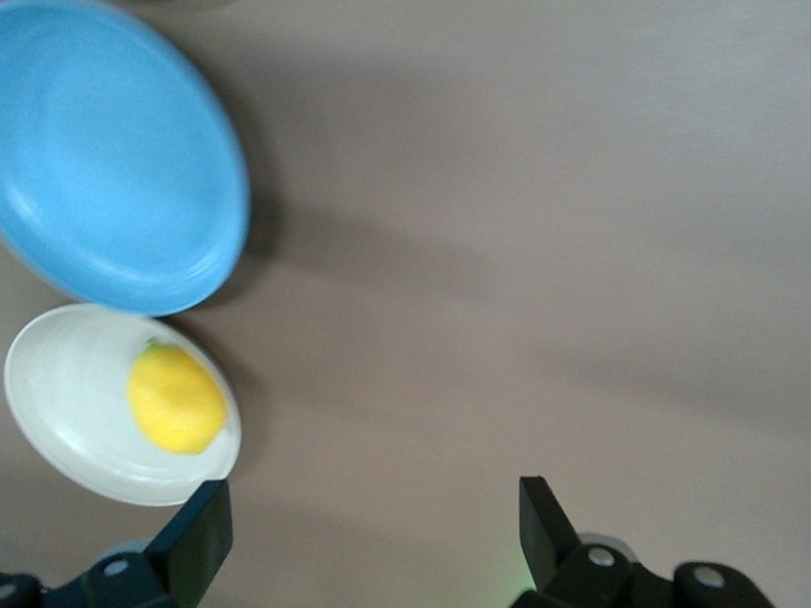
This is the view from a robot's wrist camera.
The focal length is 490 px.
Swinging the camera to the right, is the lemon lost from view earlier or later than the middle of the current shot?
earlier
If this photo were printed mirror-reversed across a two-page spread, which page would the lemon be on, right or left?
right
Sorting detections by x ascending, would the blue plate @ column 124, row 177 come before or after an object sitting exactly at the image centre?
before
